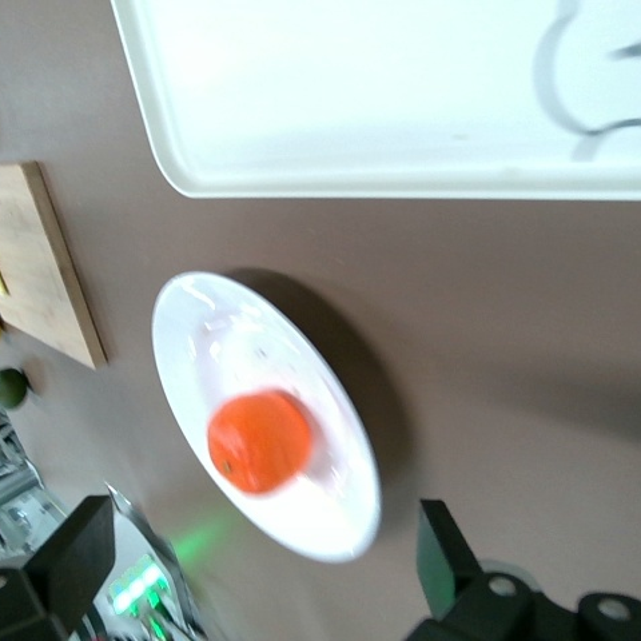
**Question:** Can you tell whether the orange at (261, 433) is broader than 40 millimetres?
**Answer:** Yes.

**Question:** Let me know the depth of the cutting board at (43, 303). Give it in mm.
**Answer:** 644

